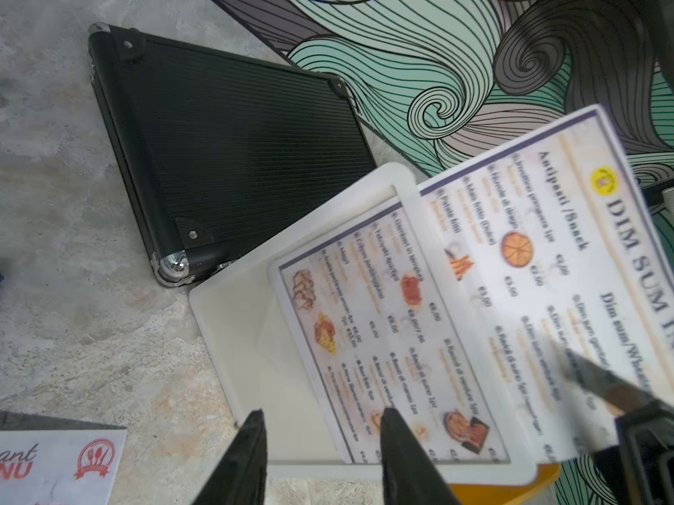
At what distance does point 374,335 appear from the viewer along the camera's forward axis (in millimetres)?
168

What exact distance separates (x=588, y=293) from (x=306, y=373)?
16.3 centimetres

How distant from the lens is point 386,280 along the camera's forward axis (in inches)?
6.36

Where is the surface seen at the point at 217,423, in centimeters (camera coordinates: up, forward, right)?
(-14.0, 24.1, -10.5)

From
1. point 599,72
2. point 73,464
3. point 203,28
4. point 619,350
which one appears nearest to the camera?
point 619,350

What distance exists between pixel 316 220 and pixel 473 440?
0.462ft

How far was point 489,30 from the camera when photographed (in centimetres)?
44.2

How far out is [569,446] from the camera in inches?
5.68

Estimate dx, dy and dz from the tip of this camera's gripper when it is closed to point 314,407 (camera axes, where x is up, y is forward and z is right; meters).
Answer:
(-0.049, 0.102, -0.011)

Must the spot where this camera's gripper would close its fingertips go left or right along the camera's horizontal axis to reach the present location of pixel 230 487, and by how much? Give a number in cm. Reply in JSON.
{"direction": "left", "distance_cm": 1.9}

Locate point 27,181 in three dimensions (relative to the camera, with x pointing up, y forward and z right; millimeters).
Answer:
(52, 210, -243)

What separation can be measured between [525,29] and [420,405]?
53.1 cm

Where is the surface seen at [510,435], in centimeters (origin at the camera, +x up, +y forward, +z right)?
(-8.4, 14.2, 8.5)

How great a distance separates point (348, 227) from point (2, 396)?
0.25m

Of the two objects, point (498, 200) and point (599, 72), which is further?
point (599, 72)

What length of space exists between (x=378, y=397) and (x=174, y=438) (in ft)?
0.57

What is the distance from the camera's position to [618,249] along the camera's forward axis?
0.14 m

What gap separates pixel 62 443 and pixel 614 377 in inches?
12.76

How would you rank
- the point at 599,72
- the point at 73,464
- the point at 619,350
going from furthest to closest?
the point at 599,72 > the point at 73,464 > the point at 619,350

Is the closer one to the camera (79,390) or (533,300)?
(533,300)

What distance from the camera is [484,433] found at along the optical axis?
0.15m

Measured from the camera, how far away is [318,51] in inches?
18.68

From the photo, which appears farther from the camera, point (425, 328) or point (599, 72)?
point (599, 72)

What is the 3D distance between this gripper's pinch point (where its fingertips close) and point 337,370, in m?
0.09

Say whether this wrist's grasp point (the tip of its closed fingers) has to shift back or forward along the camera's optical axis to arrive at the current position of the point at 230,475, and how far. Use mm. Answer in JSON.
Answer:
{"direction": "back", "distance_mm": 29}

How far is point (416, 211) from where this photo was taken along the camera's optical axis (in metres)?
0.15

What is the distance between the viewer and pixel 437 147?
0.62 metres
